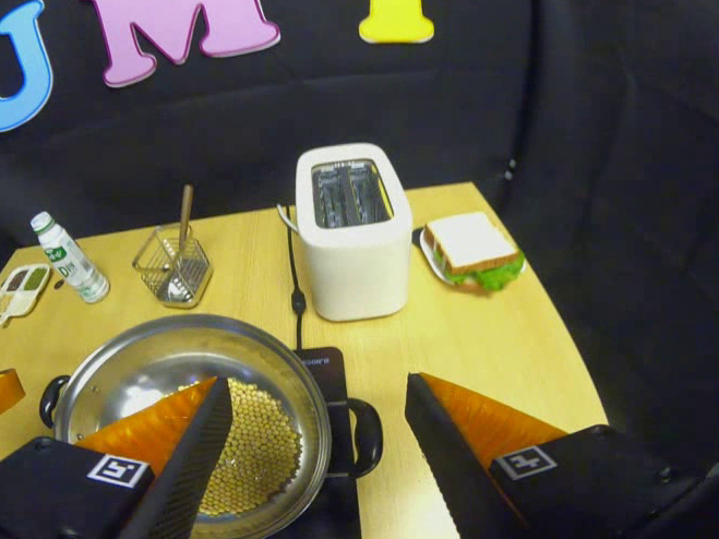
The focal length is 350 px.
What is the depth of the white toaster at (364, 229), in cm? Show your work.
Actual span ≈ 11.3 cm
Edges: (301, 237), (412, 224)
Span in pixels = √((412 − 301)² + (237 − 224)²) = 112 px
Depth = focal length × actual span ÷ span in pixels = 350 × 11.3 ÷ 112 = 35.3 cm
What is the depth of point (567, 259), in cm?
72.6
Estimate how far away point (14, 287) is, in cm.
57.4
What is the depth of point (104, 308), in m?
0.54
